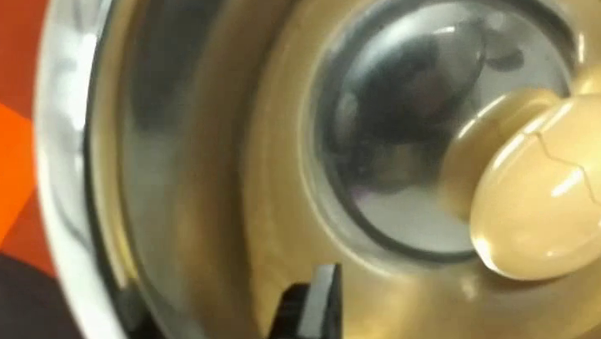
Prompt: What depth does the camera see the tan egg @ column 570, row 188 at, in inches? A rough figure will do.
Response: ~7 inches

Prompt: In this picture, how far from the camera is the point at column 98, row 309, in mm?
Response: ~136 millimetres

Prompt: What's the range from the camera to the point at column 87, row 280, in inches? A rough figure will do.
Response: ~5 inches

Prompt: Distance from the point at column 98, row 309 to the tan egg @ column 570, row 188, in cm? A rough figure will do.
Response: ~13 centimetres

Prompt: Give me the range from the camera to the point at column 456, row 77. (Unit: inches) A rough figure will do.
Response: ~7 inches

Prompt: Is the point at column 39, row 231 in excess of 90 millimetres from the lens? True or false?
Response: true

